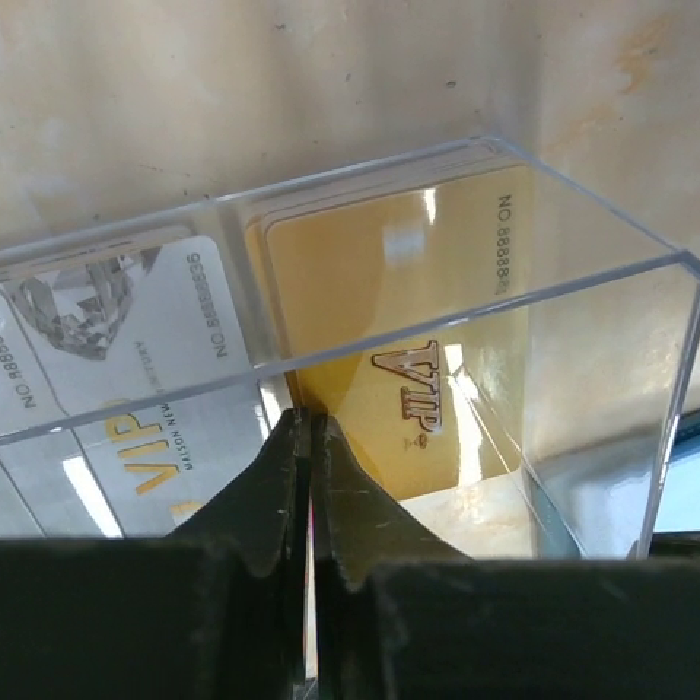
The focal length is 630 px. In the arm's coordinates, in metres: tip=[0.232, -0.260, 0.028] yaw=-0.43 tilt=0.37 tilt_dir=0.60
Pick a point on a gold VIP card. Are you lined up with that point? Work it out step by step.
Gold VIP card: at (382, 263)
Going straight down, the gripper lands at: (296, 391)
Offset right in the picture ≈ 0.014 m
Offset up in the picture ≈ 0.043 m
Picture right, in the arm's axes = (cos(yaw), sin(yaw)) = (cos(-0.43), sin(-0.43)) = (0.909, -0.417)
Picture up, in the arm's axes = (-sin(yaw), cos(yaw)) = (0.417, 0.909)
Move = offset right * picture right + offset up * picture up = 0.014 * (0.909, -0.417) + 0.043 * (0.417, 0.909) = (0.031, 0.033) m
New position = tip + move = (0.232, -0.260) + (0.031, 0.033) = (0.263, -0.227) m
Distance to move = sqrt(0.031^2 + 0.033^2) = 0.045 m
Lined up (within 0.02 m)? 0.045 >= 0.02, so no
